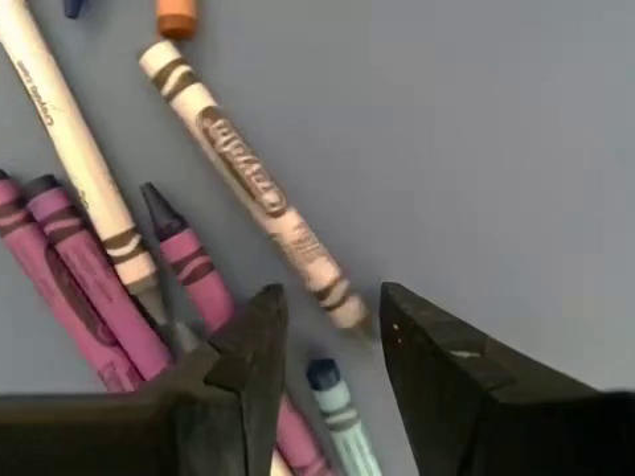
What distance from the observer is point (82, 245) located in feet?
0.301

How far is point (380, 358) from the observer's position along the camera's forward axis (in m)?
0.113

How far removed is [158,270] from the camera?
3.88 inches

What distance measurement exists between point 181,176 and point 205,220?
0.038ft

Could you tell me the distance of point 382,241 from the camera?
10.9 cm

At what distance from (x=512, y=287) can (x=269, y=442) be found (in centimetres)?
7.3

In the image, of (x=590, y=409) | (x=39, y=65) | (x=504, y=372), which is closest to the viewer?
(x=590, y=409)

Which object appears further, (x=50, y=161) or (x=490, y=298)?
(x=490, y=298)

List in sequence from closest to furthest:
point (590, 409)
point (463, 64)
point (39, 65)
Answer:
1. point (590, 409)
2. point (39, 65)
3. point (463, 64)

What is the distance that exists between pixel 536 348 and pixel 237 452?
0.301 feet

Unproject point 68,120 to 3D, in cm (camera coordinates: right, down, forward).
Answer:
(-5.3, -2.5, 8.7)

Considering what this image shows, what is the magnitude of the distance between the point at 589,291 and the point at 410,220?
0.054 m

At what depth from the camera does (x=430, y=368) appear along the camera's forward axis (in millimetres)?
76

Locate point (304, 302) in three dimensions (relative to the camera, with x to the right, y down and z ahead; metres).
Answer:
(-0.003, 0.016, 0.108)

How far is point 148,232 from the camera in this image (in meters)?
0.099

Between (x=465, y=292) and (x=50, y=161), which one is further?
(x=465, y=292)

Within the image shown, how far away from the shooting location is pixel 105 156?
95 mm

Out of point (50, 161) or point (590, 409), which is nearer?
point (590, 409)

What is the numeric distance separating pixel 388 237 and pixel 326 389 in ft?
0.133

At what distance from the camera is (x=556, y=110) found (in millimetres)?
110

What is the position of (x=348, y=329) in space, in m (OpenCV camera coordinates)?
(0.008, 0.023, 0.110)

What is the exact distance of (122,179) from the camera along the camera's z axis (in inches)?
3.80
